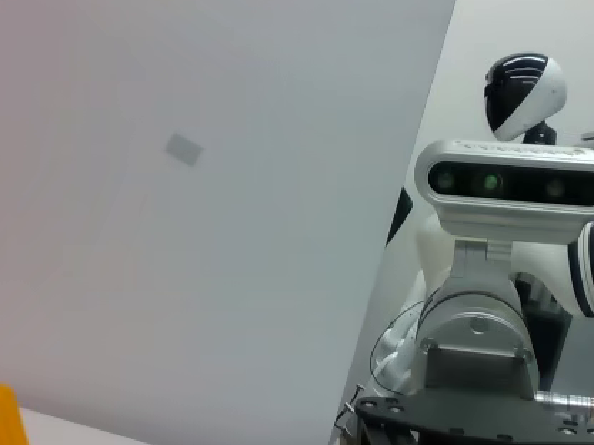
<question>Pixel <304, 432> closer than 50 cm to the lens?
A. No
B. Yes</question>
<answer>A. No</answer>
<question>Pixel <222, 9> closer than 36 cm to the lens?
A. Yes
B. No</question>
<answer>B. No</answer>
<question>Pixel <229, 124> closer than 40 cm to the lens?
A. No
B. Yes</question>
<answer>A. No</answer>
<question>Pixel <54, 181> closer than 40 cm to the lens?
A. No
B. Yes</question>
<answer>A. No</answer>
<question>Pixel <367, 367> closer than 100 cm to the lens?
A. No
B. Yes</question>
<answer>A. No</answer>
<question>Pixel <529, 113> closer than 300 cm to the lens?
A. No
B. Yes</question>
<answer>B. Yes</answer>
